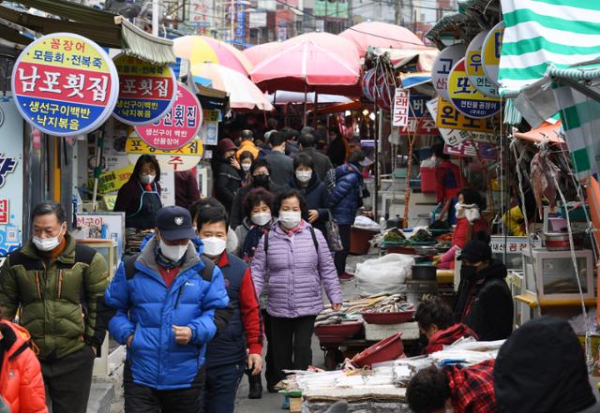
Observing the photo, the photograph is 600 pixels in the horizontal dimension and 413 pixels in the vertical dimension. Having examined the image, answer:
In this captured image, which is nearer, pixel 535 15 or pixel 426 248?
pixel 535 15

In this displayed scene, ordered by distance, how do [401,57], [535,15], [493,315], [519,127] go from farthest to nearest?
[401,57] > [519,127] > [493,315] > [535,15]

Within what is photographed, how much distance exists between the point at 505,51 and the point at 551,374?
13.3ft

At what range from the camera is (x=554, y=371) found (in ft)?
11.7

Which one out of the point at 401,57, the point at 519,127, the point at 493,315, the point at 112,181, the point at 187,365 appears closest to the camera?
the point at 187,365

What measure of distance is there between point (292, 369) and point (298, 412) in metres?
1.47

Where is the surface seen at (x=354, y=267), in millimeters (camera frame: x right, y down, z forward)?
(876, 973, 17406)

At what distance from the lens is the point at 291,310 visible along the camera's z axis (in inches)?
362

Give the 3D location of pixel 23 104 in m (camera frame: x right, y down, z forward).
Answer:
(-2.00, -0.74, 7.89)

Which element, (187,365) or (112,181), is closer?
(187,365)

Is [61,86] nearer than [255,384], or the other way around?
[61,86]

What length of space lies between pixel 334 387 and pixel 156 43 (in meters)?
3.66

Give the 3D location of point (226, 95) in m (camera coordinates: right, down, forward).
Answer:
(-1.18, -1.78, 17.55)

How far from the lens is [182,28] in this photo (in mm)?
40281

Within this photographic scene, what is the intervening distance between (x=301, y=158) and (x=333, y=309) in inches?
137

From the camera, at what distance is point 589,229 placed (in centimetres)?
776

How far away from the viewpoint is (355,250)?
18750 mm

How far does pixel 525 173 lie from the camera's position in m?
10.5

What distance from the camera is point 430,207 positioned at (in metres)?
18.1

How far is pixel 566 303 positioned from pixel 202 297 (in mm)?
3447

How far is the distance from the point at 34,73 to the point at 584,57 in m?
3.92

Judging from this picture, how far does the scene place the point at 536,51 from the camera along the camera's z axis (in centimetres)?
704

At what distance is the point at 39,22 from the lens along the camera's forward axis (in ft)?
29.9
